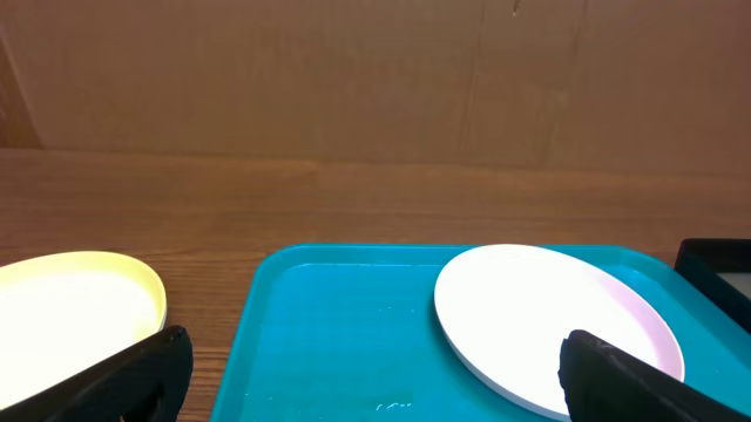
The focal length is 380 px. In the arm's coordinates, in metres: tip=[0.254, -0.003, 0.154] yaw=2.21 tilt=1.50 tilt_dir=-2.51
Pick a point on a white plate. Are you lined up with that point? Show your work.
White plate: pixel (520, 293)
Where the gripper would land if lowered vertically: below the picture
Gap right in the picture ≈ 0.145 m
Gap up in the picture ≈ 0.201 m
Picture right, in the arm's axes = (cos(yaw), sin(yaw)) = (cos(2.21), sin(2.21)) = (-0.597, 0.803)
Picture up, in the arm's axes = (-sin(yaw), cos(yaw)) = (-0.803, -0.597)
Move = gap right × picture right + gap up × picture up = 0.145 × (-0.597, 0.803) + 0.201 × (-0.803, -0.597) = (-0.248, -0.004) m
Target = tip + move = (0.254, -0.003) + (-0.248, -0.004) = (0.006, -0.007) m
Distance to move = √((-0.248)² + (-0.004)²) = 0.248 m
Lined up (within 0.02 m)? 0.248 ≥ 0.02, so no
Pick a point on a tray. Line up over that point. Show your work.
Tray: pixel (343, 356)
Where the gripper would land if lowered vertically: below the picture
Gap right in the picture ≈ -0.013 m
Gap up in the picture ≈ 0.129 m
Picture right, in the arm's axes = (cos(yaw), sin(yaw)) = (cos(2.21), sin(2.21)) = (-0.597, 0.803)
Picture up, in the arm's axes = (-sin(yaw), cos(yaw)) = (-0.803, -0.597)
Move = gap right × picture right + gap up × picture up = -0.013 × (-0.597, 0.803) + 0.129 × (-0.803, -0.597) = (-0.096, -0.087) m
Target = tip + move = (0.254, -0.003) + (-0.096, -0.087) = (0.158, -0.090) m
Distance to move = √((-0.096)² + (-0.087)²) = 0.130 m
Lined up to begin with (within 0.02 m)? 0.130 ≥ 0.02, so no
